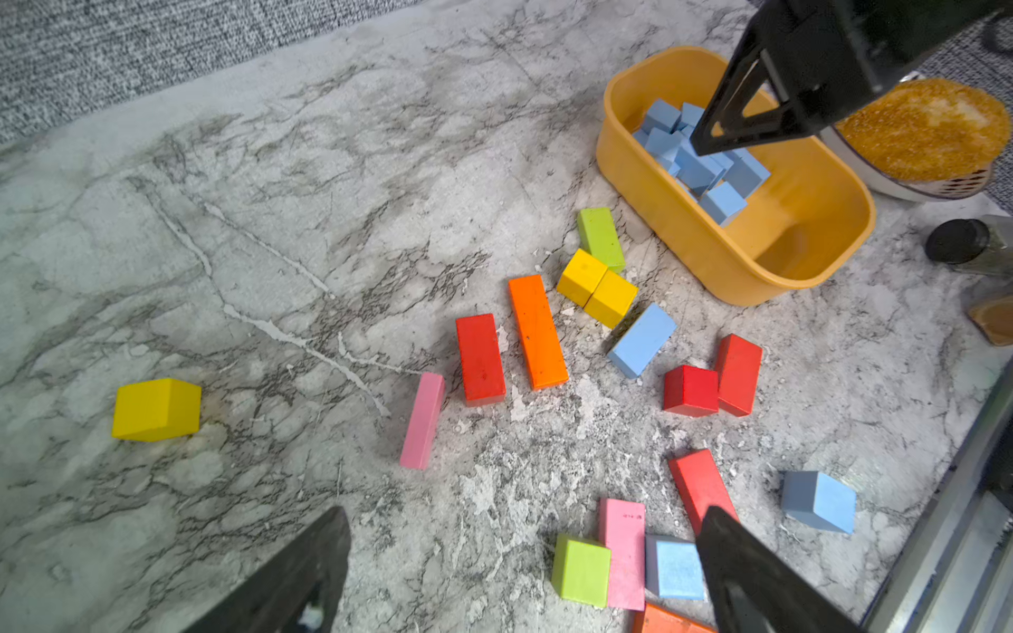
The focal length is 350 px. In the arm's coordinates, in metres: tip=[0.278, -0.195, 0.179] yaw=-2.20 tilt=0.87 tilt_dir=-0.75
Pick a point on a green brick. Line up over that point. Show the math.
Green brick: pixel (582, 561)
Going straight down, the gripper lands at: (485, 496)
Offset right in the image ≈ 0.059 m
Offset up in the image ≈ -0.033 m
Image right, in the arm's axes = (cos(yaw), sin(yaw)) = (cos(-2.20), sin(-2.20)) = (-0.589, -0.808)
Image up, in the arm's axes = (-sin(yaw), cos(yaw)) = (0.808, -0.589)
Move = offset right * image right + offset up * image up = 0.059 * (-0.589, -0.808) + (-0.033) * (0.808, -0.589) = (-0.061, -0.028) m
New position = tip + move = (0.278, -0.195) + (-0.061, -0.028) = (0.217, -0.223) m
Distance to move = sqrt((-0.061)^2 + (-0.028)^2) = 0.067 m
Already lined up (within 0.02 m)? 0.067 >= 0.02, so no
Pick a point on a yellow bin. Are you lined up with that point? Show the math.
Yellow bin: pixel (807, 220)
Going straight down, the gripper lands at: (485, 496)
Offset right in the image ≈ 0.310 m
Offset up in the image ≈ 0.229 m
Image right, in the arm's axes = (cos(yaw), sin(yaw)) = (cos(-2.20), sin(-2.20)) = (-0.589, -0.808)
Image up, in the arm's axes = (-sin(yaw), cos(yaw)) = (0.808, -0.589)
Move = offset right * image right + offset up * image up = 0.310 * (-0.589, -0.808) + 0.229 * (0.808, -0.589) = (0.002, -0.385) m
New position = tip + move = (0.278, -0.195) + (0.002, -0.385) = (0.280, -0.580) m
Distance to move = sqrt(0.002^2 + (-0.385)^2) = 0.385 m
Lined up (within 0.02 m)? 0.385 >= 0.02, so no
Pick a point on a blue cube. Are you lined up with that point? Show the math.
Blue cube: pixel (818, 499)
Going straight down, the gripper lands at: (485, 496)
Offset right in the image ≈ 0.229 m
Offset up in the image ≈ -0.004 m
Image right, in the arm's axes = (cos(yaw), sin(yaw)) = (cos(-2.20), sin(-2.20)) = (-0.589, -0.808)
Image up, in the arm's axes = (-sin(yaw), cos(yaw)) = (0.808, -0.589)
Move = offset right * image right + offset up * image up = 0.229 * (-0.589, -0.808) + (-0.004) * (0.808, -0.589) = (-0.138, -0.183) m
New position = tip + move = (0.278, -0.195) + (-0.138, -0.183) = (0.140, -0.378) m
Distance to move = sqrt((-0.138)^2 + (-0.183)^2) = 0.229 m
Lined up (within 0.02 m)? 0.229 >= 0.02, so no
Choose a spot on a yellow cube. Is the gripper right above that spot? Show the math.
Yellow cube: pixel (156, 414)
Going straight down, the gripper lands at: (485, 496)
Offset right in the image ≈ -0.203 m
Offset up in the image ≈ 0.046 m
Image right, in the arm's axes = (cos(yaw), sin(yaw)) = (cos(-2.20), sin(-2.20)) = (-0.589, -0.808)
Image up, in the arm's axes = (-sin(yaw), cos(yaw)) = (0.808, -0.589)
Move = offset right * image right + offset up * image up = -0.203 * (-0.589, -0.808) + 0.046 * (0.808, -0.589) = (0.157, 0.137) m
New position = tip + move = (0.278, -0.195) + (0.157, 0.137) = (0.435, -0.058) m
Distance to move = sqrt(0.157^2 + 0.137^2) = 0.208 m
Lined up (within 0.02 m)? 0.208 >= 0.02, so no
